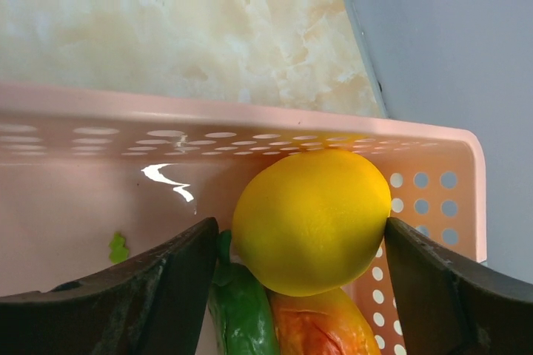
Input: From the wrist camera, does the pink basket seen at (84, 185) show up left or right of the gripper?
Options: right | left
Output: left
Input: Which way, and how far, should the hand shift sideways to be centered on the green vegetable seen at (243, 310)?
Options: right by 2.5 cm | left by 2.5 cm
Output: left by 2.5 cm
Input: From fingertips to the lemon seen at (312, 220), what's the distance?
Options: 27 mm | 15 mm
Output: 27 mm
